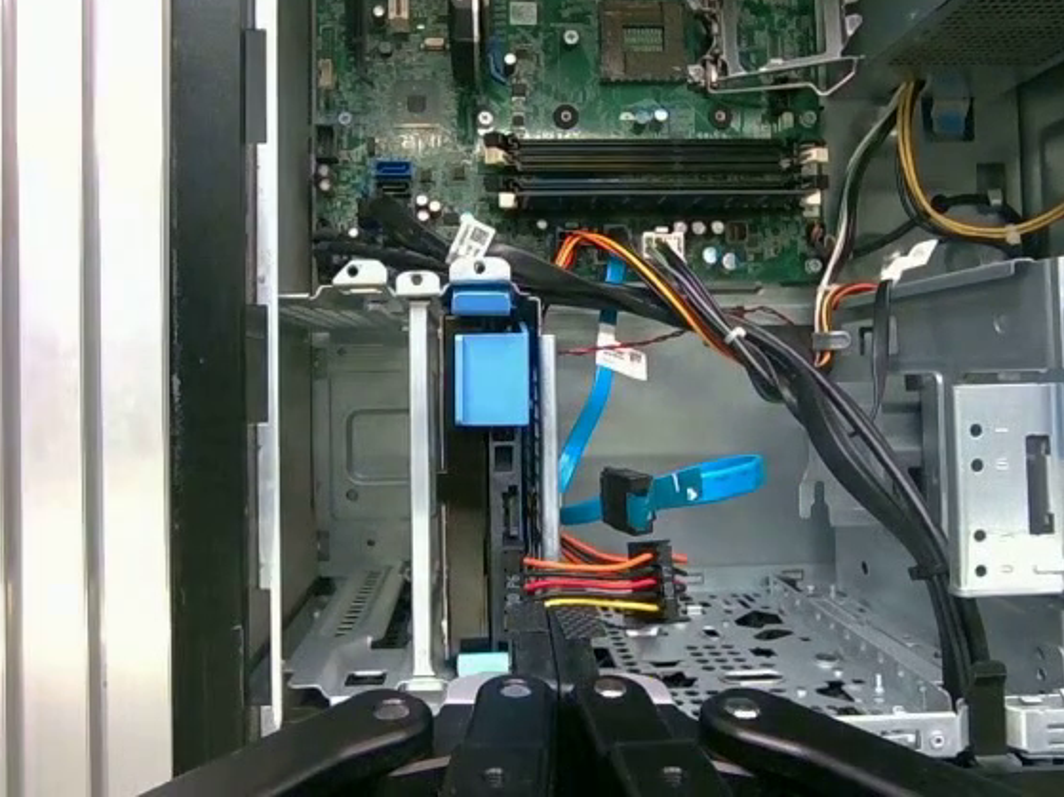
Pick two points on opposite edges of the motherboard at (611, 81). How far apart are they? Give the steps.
True span ≈ 23.4 cm
Edge pixels: (314, 77), (816, 84)
Span in the image = sqrt((816 - 314)^2 + (84 - 77)^2) = 502 px
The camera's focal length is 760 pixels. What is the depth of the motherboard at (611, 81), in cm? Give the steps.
Depth = focal length * true span / span in the image = 760 * 23.4 / 502 = 35.4 cm
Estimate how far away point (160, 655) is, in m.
0.365
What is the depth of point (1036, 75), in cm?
35.3
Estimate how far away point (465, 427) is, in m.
0.219
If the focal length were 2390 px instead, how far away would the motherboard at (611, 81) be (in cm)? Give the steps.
Depth = focal length * true span / span in the image = 2390 * 23.4 / 502 = 111.4 cm
